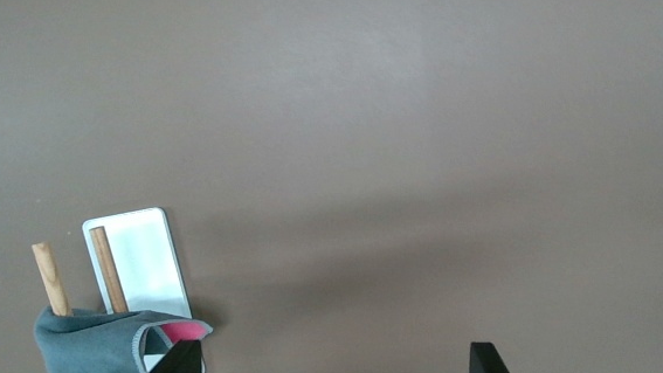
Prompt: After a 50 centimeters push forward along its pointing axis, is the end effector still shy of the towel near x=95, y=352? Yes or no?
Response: no

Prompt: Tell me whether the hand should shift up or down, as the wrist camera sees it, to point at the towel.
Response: From the wrist cam's viewpoint, getting the tool on the towel means going down.

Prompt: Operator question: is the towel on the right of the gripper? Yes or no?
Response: no

